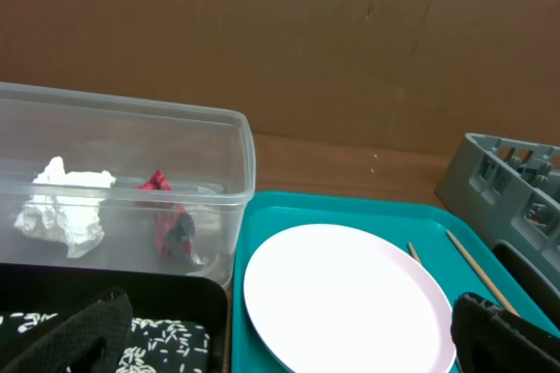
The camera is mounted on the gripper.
Would you need to slide right to line up with the plate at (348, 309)?
A) Yes B) No
-> A)
Would you need to slide right to line up with the large teal serving tray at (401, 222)?
A) No B) Yes
-> B)
Would you need to slide right to line up with the white tissue?
A) No B) Yes
-> A)
Tell me the along-axis distance from the gripper's tips to the plate.
A) 6 inches B) 21 inches C) 11 inches D) 39 inches
-> A)
how far in front of the tool tip is the white tissue, along the approach
A) 5 inches B) 10 inches C) 3 inches
-> A)
Would the large teal serving tray remain out ahead of the end effector after it moves 7 inches forward?
A) No B) Yes
-> B)
